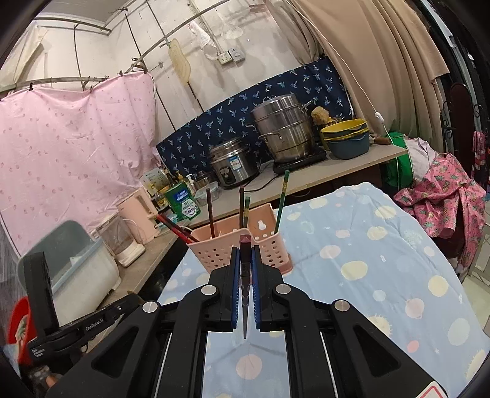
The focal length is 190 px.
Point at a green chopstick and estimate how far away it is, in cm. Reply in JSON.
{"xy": [286, 173], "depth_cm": 31.9}
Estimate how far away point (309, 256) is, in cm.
39.6
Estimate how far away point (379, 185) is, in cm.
75.1
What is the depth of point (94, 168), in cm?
77.4
